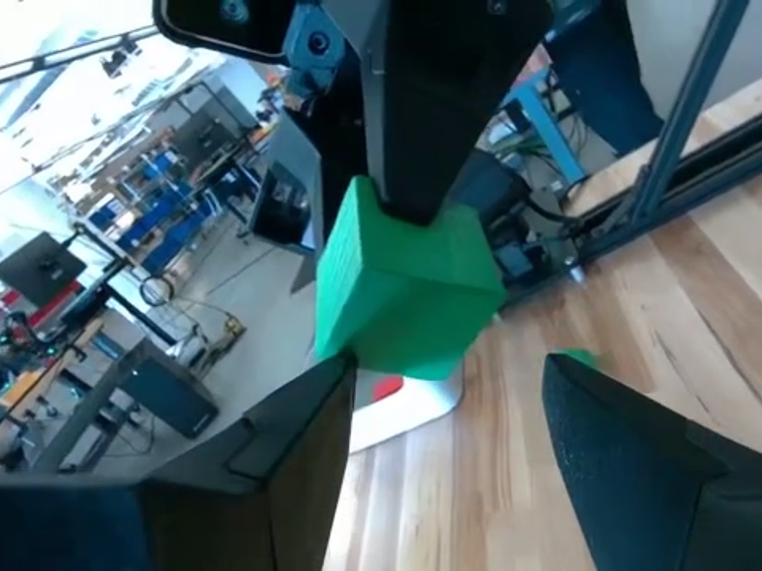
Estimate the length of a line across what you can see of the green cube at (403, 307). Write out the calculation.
Actual size ≈ 3.2 cm
Edges: (385, 372), (426, 228)
Apparent size = sqrt((426 - 385)^2 + (372 - 228)^2) = 150 px
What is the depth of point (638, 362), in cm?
43.8
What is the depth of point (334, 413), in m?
0.083
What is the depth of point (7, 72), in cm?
392.4
